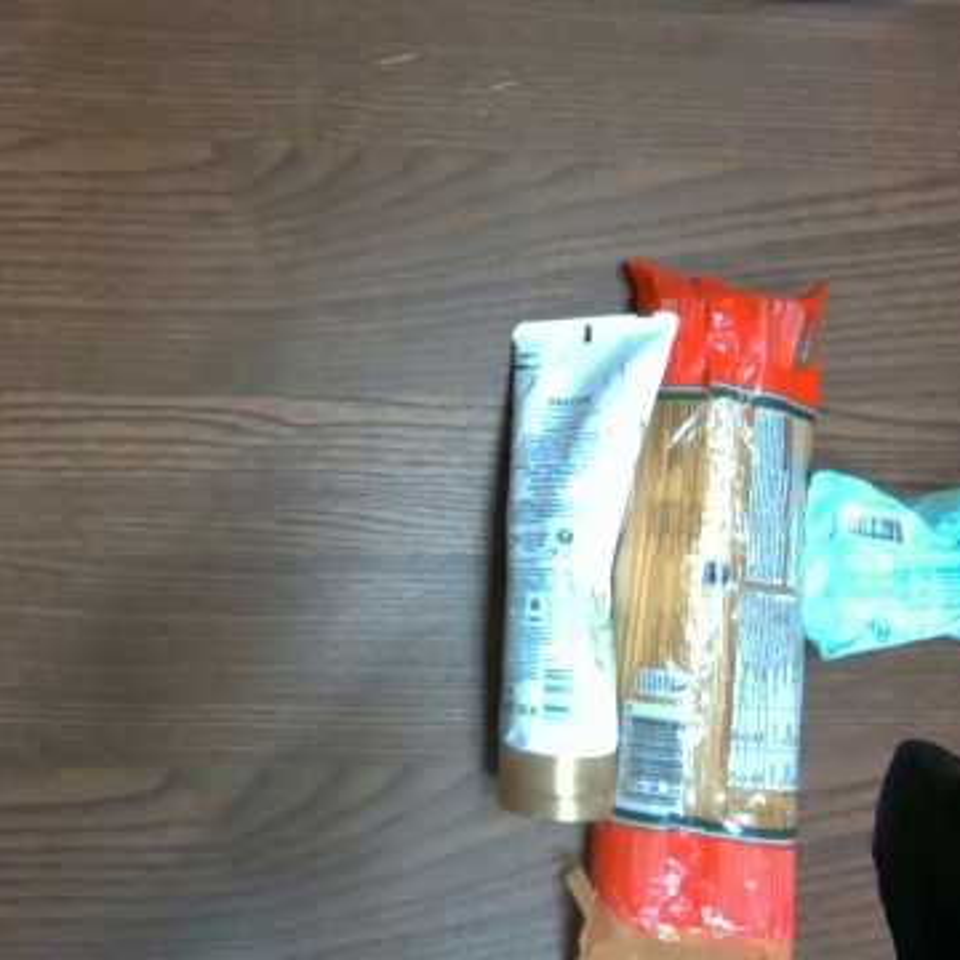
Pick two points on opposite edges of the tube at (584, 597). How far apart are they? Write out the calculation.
True size ≈ 20.8 cm
Endpoints: (577, 820), (595, 319)
Apparent size = sqrt((595 - 577)^2 + (820 - 319)^2) = 501 px
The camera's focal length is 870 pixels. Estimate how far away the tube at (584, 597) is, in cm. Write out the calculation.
Distance from the camera = focal length * true size / apparent size = 870 * 20.8 / 501 = 36.1 cm
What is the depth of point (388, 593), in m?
0.386
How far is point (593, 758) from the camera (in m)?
0.339
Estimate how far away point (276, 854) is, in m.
0.370
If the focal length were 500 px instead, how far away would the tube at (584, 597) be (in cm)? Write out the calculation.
Distance from the camera = focal length * true size / apparent size = 500 * 20.8 / 501 = 20.8 cm
